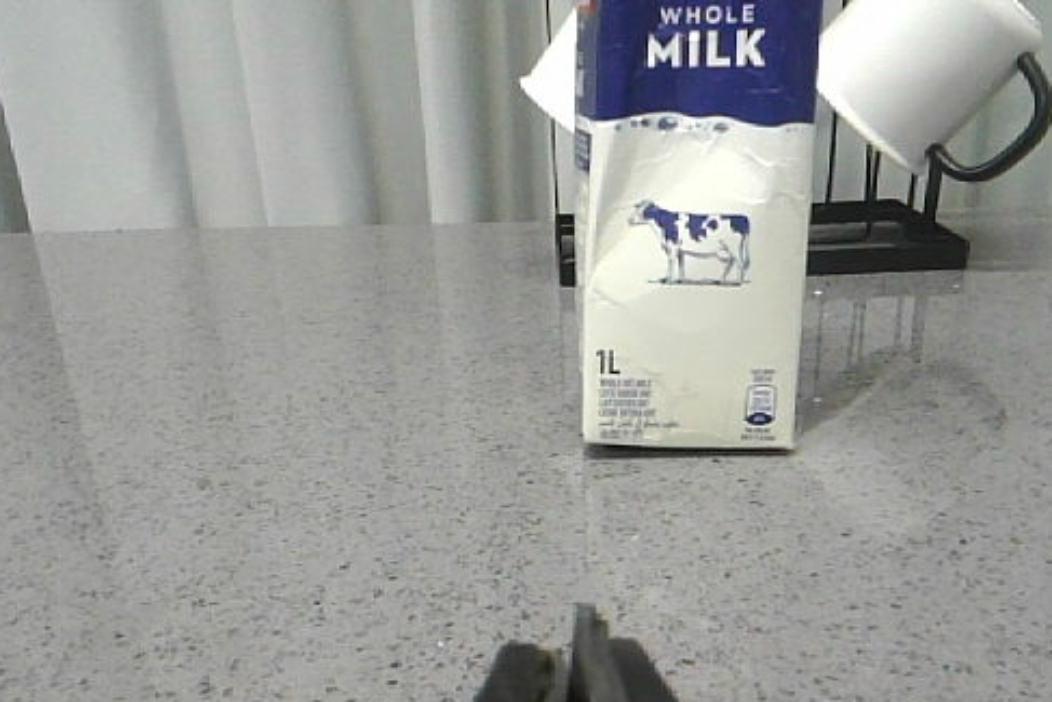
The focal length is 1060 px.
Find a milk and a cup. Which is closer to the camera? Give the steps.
Milk: pixel (694, 91), depth ≈ 32.3 cm
Cup: pixel (910, 65), depth ≈ 51.7 cm
Depths: 32.3 < 51.7
Closer: milk
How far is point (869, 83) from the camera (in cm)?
52.4
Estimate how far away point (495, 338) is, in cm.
51.0
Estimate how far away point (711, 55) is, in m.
0.318
